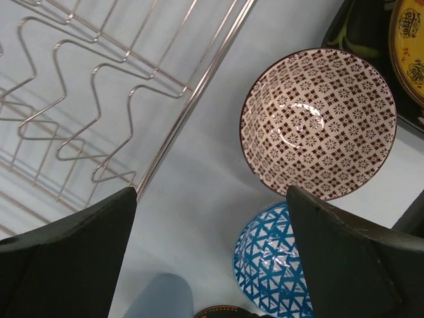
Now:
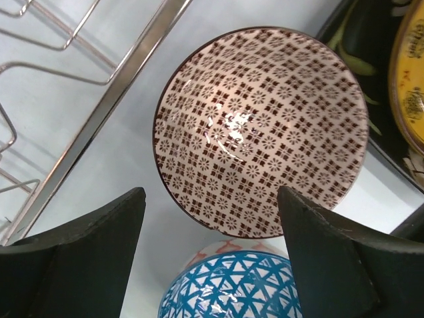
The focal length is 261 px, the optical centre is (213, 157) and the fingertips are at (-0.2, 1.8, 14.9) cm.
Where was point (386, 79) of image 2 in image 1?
[389, 57]
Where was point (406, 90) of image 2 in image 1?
[408, 63]
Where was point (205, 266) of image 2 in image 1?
[263, 229]
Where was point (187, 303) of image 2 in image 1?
[252, 261]
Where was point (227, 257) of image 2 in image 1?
[281, 221]
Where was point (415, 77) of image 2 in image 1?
[413, 52]
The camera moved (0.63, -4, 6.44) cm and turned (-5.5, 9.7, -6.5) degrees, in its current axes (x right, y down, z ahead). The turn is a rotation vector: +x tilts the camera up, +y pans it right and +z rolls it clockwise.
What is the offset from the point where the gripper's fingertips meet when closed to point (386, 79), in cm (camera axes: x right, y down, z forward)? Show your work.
Same point in image 1: (389, 57)
Lens distortion: small
Corrected for the turn = (389, 57) rotated by (5.5, -9.7, 6.5) degrees = (346, 56)
Parallax in x = 346 - 386 = -40 px
Pixels from centre = 346 - 213 = 133 px
Depth = (focal length · move right - pixels from centre · move ahead) / parallax = (261 · 0.63 - 133 · 6.44) / (-40) = (164.43 - 856.52) / (-40) = -692.09 / (-40) = 17.3 cm
Right of the camera = (x - centre x) · depth / focal length = (386 - 213) · 17.3 / 261 = 11.5 cm
Down from the camera = (y - centre y) · depth / focal length = (79 - 157) · 17.3 / 261 = -5.2 cm
Offset = (right, down, depth) - fingertips = (11.5, -5.2, 17.3) - (-0.2, 1.8, 14.9) = (11.7, -7.0, 2.4) cm
Would the fingertips close on that exact spot? no
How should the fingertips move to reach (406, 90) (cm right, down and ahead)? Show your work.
Same point in image 1: (408, 63)
Lens distortion: small
Corrected for the turn = (408, 63) rotated by (5.5, -9.7, 6.5) degrees = (361, 64)
Parallax in x = 361 - 406 = -45 px
Pixels from centre = 361 - 213 = 148 px
Depth = (focal length · move right - pixels from centre · move ahead) / parallax = (261 · 0.63 - 148 · 6.44) / (-45) = (164.43 - 953.12) / (-45) = -788.69 / (-45) = 17.5 cm
Right of the camera = (x - centre x) · depth / focal length = (406 - 213) · 17.5 / 261 = 12.9 cm
Down from the camera = (y - centre y) · depth / focal length = (90 - 157) · 17.5 / 261 = -4.5 cm
Offset = (right, down, depth) - fingertips = (12.9, -4.5, 17.5) - (-0.2, 1.8, 14.9) = (13.1, -6.3, 2.6) cm
Would the fingertips close on that exact spot? no
